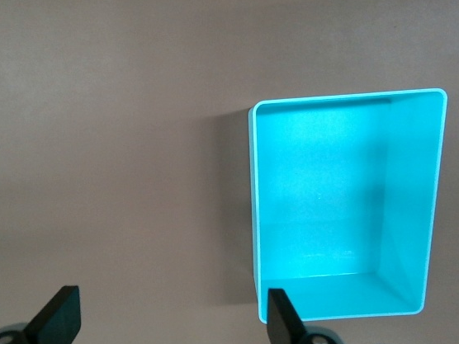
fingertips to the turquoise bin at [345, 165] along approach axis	356 mm
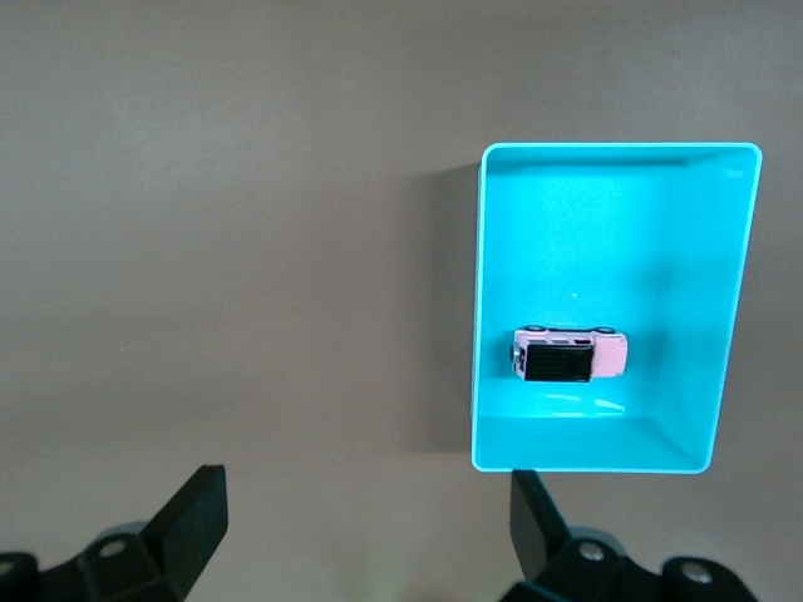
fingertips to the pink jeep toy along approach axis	346 mm
